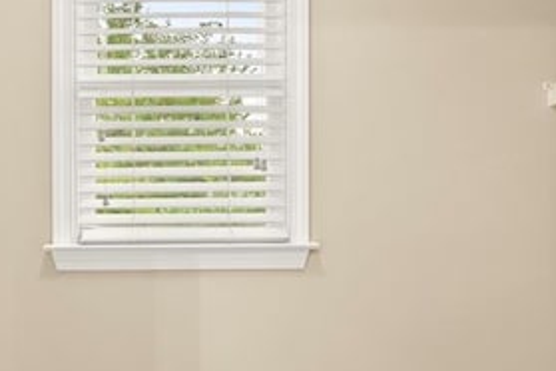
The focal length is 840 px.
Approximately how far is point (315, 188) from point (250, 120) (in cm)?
27

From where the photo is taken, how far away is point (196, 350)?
7.82 ft

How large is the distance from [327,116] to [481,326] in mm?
747

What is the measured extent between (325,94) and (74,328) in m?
0.99

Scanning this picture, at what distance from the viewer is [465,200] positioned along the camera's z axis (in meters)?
2.50

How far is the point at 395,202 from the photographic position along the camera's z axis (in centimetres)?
247

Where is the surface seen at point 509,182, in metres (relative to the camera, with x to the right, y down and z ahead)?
(0.66, -0.01, 2.52)

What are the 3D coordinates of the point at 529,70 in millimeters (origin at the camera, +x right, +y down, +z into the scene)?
(712, -326, 2542)

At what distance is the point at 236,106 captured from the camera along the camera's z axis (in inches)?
97.0

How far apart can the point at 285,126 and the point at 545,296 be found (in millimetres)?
891

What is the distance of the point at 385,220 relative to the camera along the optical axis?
97.0 inches

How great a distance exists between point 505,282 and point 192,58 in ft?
3.64

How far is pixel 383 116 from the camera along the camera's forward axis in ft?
8.14

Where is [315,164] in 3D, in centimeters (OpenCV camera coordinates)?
(10, -6, 245)

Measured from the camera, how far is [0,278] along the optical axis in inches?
91.3

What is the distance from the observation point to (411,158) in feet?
8.15

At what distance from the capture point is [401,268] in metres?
2.46

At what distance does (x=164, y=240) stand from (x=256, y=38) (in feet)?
2.16
